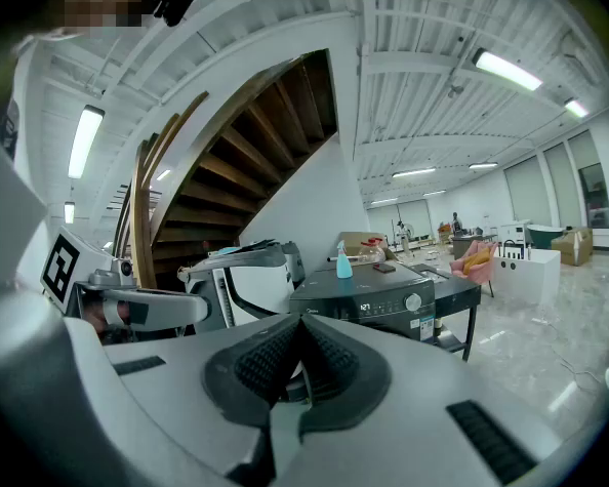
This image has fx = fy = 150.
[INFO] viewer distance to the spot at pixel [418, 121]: 173cm
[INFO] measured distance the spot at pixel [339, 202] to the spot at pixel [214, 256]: 168cm
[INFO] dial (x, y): [413, 305]
